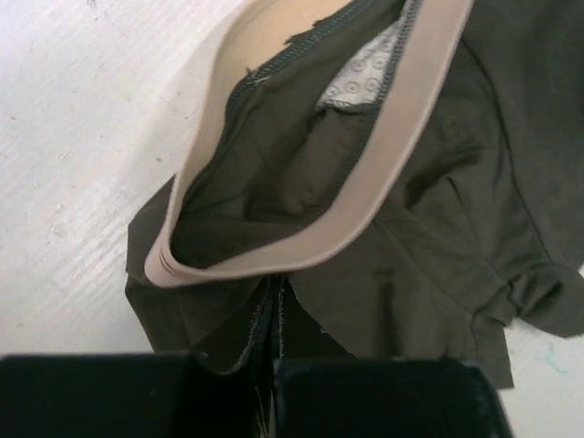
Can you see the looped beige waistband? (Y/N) Y.
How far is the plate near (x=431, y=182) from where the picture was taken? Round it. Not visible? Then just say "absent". absent
